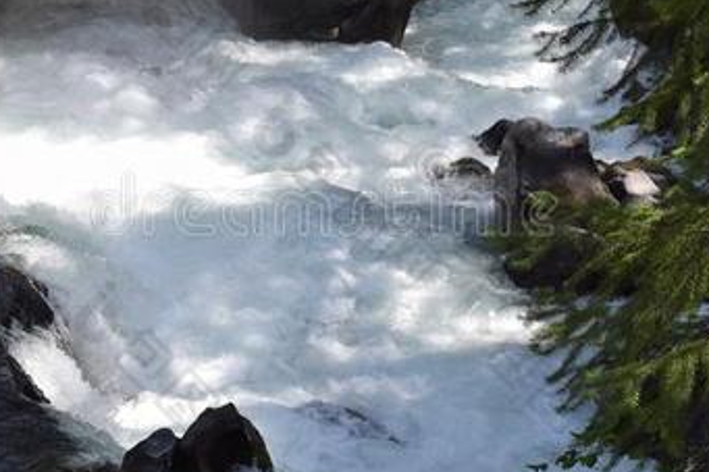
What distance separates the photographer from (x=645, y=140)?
1332 cm

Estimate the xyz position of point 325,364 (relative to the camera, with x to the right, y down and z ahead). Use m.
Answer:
(-0.23, 1.03, 8.91)

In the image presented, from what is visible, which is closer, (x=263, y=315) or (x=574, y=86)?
(x=263, y=315)

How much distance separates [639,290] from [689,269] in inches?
12.7

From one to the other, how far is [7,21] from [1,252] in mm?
6239

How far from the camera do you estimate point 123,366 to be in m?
8.64

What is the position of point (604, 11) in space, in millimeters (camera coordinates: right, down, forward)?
(1270, -1143, 5570)

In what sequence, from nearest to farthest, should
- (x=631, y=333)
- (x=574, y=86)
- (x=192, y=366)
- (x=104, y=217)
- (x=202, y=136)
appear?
(x=631, y=333)
(x=192, y=366)
(x=104, y=217)
(x=202, y=136)
(x=574, y=86)

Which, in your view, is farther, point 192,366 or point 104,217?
point 104,217

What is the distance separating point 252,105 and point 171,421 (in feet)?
18.8

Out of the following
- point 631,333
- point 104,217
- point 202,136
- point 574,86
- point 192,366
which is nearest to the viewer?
point 631,333

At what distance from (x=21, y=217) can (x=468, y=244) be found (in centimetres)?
421

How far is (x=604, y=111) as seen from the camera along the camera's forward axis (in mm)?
14055

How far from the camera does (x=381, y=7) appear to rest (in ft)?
49.1

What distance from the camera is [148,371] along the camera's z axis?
8663mm

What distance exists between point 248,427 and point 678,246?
3965mm

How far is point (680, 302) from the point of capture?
3771mm

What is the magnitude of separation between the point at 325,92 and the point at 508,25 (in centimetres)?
405

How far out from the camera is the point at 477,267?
10.4 m

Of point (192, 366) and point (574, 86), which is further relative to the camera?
point (574, 86)

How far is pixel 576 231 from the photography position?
4.37m

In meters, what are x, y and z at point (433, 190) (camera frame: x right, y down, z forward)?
(0.84, -0.49, 11.66)

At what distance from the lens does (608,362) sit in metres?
4.75
